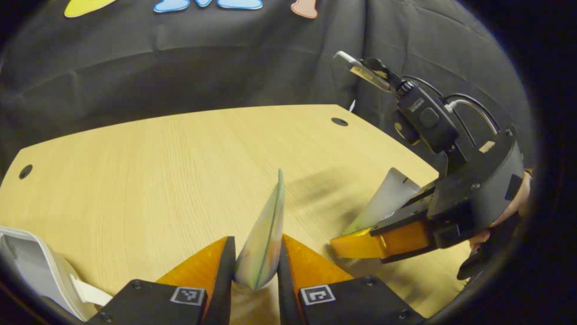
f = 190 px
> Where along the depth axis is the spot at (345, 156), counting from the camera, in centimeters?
roughly 38.7 cm
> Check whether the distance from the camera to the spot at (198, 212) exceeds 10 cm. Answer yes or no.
yes
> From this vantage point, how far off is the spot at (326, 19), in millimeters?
roughly 514 mm
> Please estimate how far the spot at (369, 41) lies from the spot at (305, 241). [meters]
roughly 0.810 m
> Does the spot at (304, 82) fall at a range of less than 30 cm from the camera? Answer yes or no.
no
